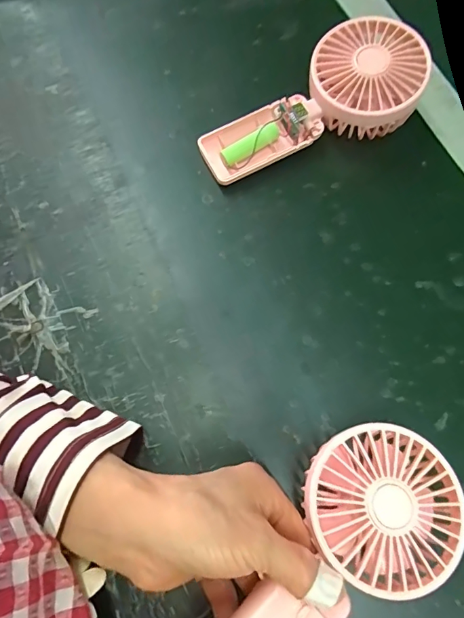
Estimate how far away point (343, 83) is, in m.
0.330
